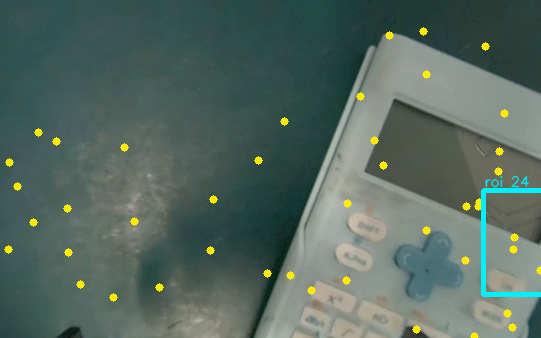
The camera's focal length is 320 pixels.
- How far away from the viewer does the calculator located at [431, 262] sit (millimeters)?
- About 106 mm from the camera.
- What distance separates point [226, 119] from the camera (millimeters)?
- The depth is 111 mm.
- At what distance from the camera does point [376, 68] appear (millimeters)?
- It's about 102 mm away.
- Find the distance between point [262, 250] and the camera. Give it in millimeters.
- I'd estimate 116 mm.
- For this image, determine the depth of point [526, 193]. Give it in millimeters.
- That's 108 mm.
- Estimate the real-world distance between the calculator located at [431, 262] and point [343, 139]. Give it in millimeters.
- Best guess: 46 mm.
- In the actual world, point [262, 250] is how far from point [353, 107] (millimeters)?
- Around 55 mm.
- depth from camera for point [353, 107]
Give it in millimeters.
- 104 mm from the camera.
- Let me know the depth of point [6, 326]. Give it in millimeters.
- 115 mm from the camera.
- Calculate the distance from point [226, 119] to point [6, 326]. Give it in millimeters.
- Roughly 115 mm.
